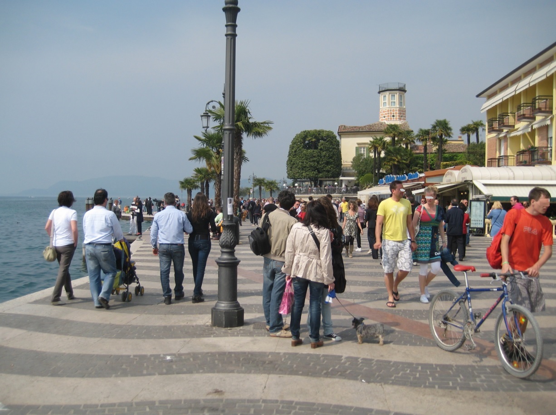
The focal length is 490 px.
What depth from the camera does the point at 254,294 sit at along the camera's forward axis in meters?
8.73

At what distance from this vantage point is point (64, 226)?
7785 millimetres

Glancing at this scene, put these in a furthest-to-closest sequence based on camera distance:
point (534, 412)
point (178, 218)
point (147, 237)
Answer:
point (147, 237) → point (178, 218) → point (534, 412)

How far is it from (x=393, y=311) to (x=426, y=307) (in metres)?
0.62

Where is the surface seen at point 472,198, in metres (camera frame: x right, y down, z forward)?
(9.45, -0.42, 23.80)

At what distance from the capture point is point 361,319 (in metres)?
5.80

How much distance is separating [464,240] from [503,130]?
25.7 m

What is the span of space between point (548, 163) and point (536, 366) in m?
27.3

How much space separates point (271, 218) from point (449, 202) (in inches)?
1203

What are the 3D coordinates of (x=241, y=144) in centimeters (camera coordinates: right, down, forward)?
(-164, -279, 2178)

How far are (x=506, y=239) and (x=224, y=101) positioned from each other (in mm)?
3845

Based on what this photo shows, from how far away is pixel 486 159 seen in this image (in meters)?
38.8

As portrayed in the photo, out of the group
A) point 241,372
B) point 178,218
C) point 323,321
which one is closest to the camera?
point 241,372

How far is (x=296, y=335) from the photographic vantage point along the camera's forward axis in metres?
5.66

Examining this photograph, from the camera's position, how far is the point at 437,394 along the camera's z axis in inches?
170

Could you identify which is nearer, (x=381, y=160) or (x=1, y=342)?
(x=1, y=342)

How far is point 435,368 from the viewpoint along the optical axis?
16.3 ft

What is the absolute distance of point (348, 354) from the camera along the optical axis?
5.40m

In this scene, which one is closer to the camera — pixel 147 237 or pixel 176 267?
pixel 176 267

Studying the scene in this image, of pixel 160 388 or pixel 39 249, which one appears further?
pixel 39 249

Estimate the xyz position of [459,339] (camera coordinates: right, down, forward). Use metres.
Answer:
(1.96, 1.43, 5.28)

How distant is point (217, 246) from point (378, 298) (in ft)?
34.6

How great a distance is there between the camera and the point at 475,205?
74.1ft
